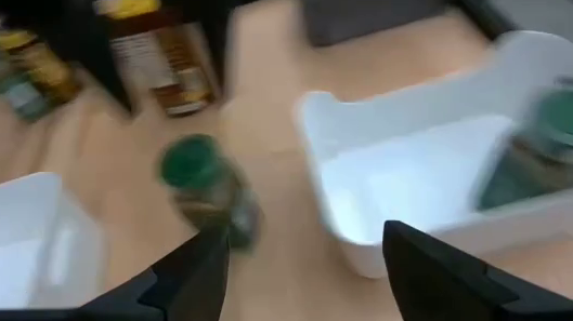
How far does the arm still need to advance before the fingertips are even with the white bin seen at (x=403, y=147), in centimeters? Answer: 21.7 centimeters
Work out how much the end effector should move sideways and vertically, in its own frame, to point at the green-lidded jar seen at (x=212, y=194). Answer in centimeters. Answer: 5.1 centimeters to the left, 3.7 centimeters down
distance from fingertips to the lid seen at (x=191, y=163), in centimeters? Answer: 13.6 centimeters
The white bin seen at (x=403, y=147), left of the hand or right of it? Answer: Right
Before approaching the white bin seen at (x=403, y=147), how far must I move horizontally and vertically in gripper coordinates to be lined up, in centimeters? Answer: 10.9 centimeters to the right, 3.2 centimeters down
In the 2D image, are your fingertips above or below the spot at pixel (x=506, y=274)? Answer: Above
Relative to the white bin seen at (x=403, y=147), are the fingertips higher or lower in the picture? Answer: Lower
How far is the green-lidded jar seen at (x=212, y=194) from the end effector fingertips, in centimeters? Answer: 13.5 centimeters
